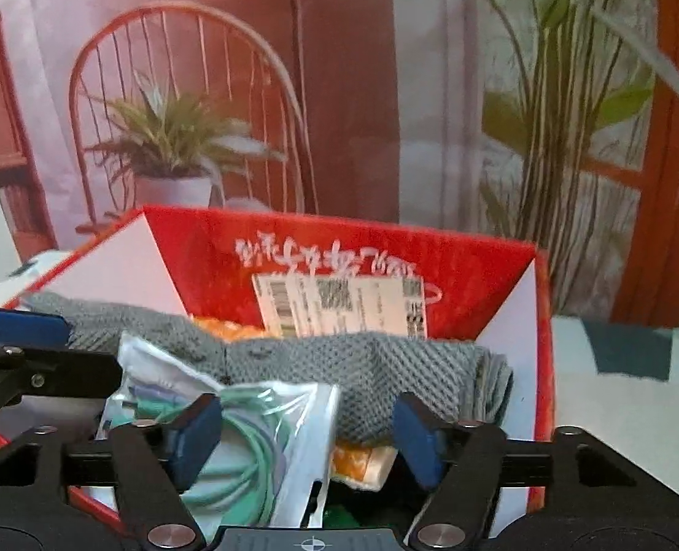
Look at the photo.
which of the surface at 143,116 and the surface at 208,293 does the camera see from farther away
a: the surface at 208,293
b: the surface at 143,116
Answer: b
Depth to the surface at 29,196, please.
a: 9.9 cm
b: 19.3 cm
c: 73.5 cm
d: 37.6 cm
Answer: c
How far away from the viewer does the surface at 92,188 sit?
a: 33.2 cm
b: 68.3 cm
Answer: b
If you measured from the camera, how much farther would the surface at 18,240 be than the surface at 223,94?
a: 28.6 cm
b: 57.6 cm
Answer: a
